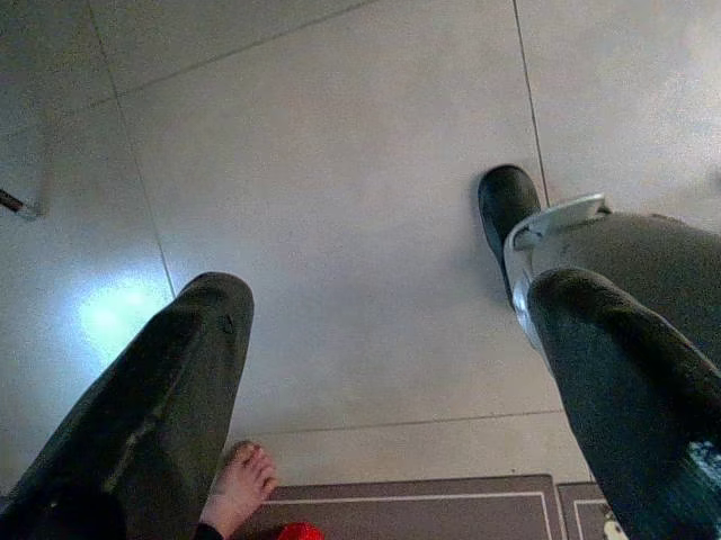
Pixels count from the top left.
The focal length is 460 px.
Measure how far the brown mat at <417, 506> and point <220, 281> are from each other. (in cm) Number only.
70
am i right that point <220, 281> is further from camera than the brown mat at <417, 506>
no
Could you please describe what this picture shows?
Two dark gripper fingers reach over a pale tiled floor, with a bare foot and dark mats with light border lines at the bottom, and a grey object beside a black rounded item on the right.
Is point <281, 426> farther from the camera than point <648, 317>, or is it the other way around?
point <281, 426>
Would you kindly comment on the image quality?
Rather dim and grainy.
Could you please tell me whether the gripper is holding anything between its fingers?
No, nothing is held.
